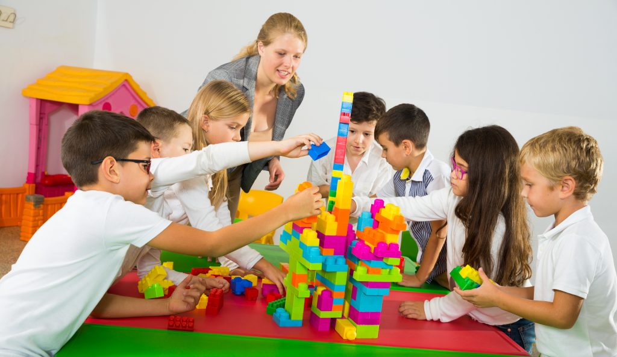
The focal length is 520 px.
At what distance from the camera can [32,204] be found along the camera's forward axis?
2.97 metres

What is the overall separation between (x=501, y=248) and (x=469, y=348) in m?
0.36

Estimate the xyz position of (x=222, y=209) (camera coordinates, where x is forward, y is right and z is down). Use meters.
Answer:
(1.87, -0.31, 0.11)

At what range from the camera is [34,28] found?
3.32 m

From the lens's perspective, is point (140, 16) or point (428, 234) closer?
point (428, 234)

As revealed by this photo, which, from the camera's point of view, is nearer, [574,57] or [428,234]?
[428,234]

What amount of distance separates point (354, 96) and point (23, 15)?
2246 millimetres

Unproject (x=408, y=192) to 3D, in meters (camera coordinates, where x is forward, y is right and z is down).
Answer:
(2.18, 0.42, 0.06)

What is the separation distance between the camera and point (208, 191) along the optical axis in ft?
5.43

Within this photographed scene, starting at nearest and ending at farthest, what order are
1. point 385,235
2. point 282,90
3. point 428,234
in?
1. point 385,235
2. point 428,234
3. point 282,90

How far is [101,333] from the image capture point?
3.86 feet

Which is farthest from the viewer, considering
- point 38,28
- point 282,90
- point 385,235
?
point 38,28

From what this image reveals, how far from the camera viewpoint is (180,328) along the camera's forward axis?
1.21m

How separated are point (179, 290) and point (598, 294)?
105 centimetres

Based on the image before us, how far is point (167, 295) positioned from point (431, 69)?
110 inches

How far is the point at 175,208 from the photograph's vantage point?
1854 millimetres

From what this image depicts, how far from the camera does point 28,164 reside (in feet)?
10.9

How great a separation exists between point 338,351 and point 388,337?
18 cm

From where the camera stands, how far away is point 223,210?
1.88 metres

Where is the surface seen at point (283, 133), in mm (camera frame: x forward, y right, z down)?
(2555, -123, -220)

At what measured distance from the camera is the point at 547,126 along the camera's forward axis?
372cm

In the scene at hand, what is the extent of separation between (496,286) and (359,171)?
1286 millimetres

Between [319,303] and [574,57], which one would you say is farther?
[574,57]
